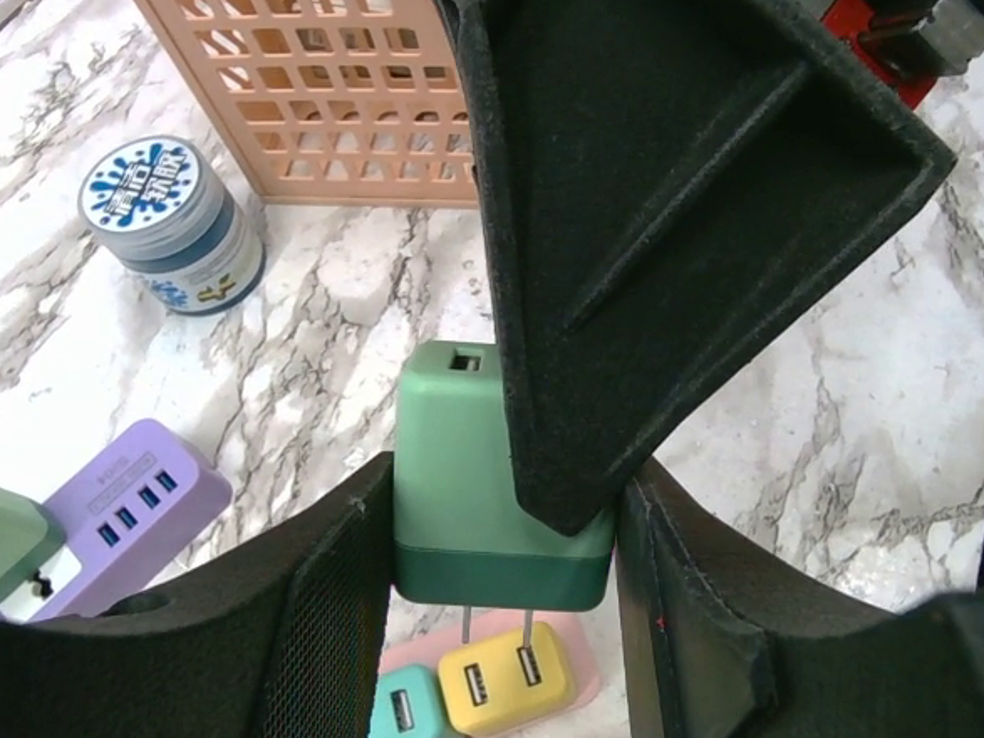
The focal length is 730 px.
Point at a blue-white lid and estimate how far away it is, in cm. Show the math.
Pixel: (153, 190)
Edge pixels: (100, 236), (201, 159)
Size in pixels = √((201 − 100)² + (236 − 159)²) = 127 px
Actual size ≈ 5.9 cm
Depth = focal length × actual size / size in pixels = 730 × 5.9 / 127 = 33.9 cm
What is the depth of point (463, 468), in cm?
12.5
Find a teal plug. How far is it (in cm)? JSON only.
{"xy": [485, 559], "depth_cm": 13.0}
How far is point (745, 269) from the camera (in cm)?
10.9
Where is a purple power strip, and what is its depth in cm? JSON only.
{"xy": [143, 497], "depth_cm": 31.9}
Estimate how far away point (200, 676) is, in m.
0.054
